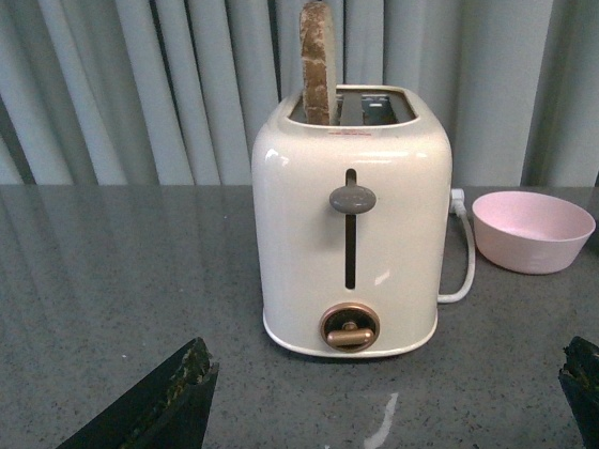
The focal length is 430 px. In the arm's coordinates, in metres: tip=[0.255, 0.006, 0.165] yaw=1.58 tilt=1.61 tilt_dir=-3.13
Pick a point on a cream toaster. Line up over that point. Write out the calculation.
Cream toaster: pixel (354, 226)
Where the gripper would land: below the image
Offset right in the image: about -0.003 m
Offset up in the image: about 0.143 m
Image right, in the arm's axes = (cos(yaw), sin(yaw)) = (cos(1.58), sin(1.58)) = (-0.009, 1.000)
Image up, in the arm's axes = (-sin(yaw), cos(yaw)) = (-1.000, -0.009)
Move = offset right * image right + offset up * image up = -0.003 * (-0.009, 1.000) + 0.143 * (-1.000, -0.009) = (-0.143, -0.004) m
Target = tip + move = (0.255, 0.006) + (-0.143, -0.004) = (0.112, 0.002) m
Distance to move = sqrt((-0.143)^2 + (-0.004)^2) = 0.143 m
Lined up before moving (within 0.02 m)? 0.143 >= 0.02, so no
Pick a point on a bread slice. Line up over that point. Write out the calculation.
Bread slice: pixel (317, 61)
Where the gripper would land: below the image
Offset right in the image: about -0.029 m
Offset up in the image: about 0.233 m
Image right, in the arm's axes = (cos(yaw), sin(yaw)) = (cos(1.58), sin(1.58)) = (-0.009, 1.000)
Image up, in the arm's axes = (-sin(yaw), cos(yaw)) = (-1.000, -0.009)
Move = offset right * image right + offset up * image up = -0.029 * (-0.009, 1.000) + 0.233 * (-1.000, -0.009) = (-0.233, -0.031) m
Target = tip + move = (0.255, 0.006) + (-0.233, -0.031) = (0.022, -0.025) m
Distance to move = sqrt((-0.233)^2 + (-0.031)^2) = 0.235 m
Lined up before moving (within 0.02 m)? 0.235 >= 0.02, so no
